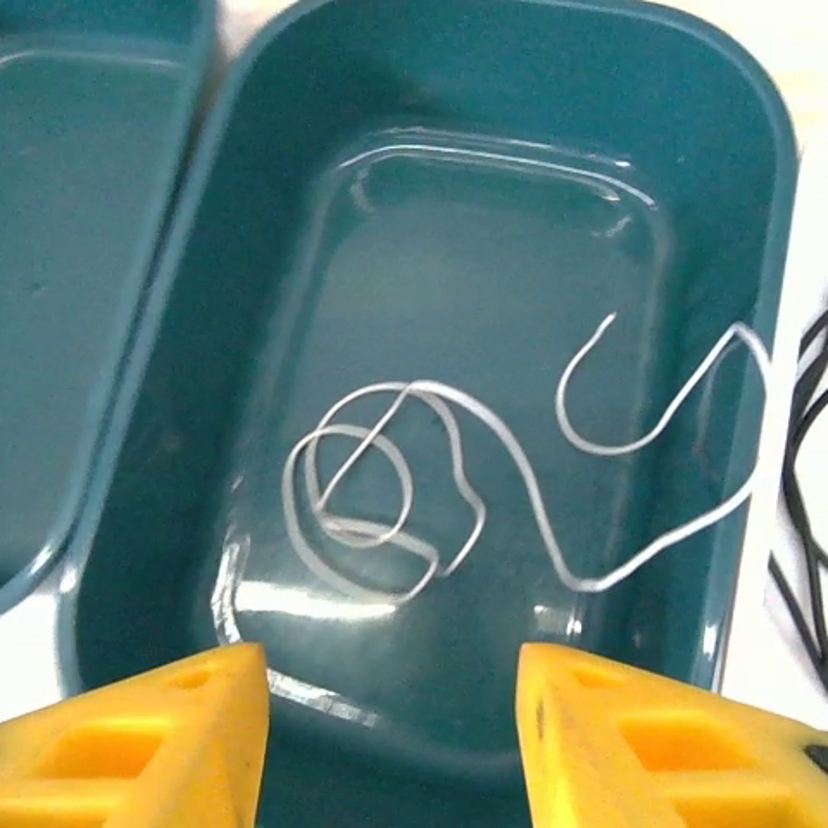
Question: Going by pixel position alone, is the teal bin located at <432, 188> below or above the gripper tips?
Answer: Above

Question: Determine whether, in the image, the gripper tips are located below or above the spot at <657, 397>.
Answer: Below

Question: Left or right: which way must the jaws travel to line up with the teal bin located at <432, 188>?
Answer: Right

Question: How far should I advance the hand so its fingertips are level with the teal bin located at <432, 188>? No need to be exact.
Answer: Roughly 20 cm

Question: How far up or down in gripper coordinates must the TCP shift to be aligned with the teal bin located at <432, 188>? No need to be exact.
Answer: Up: 4 cm

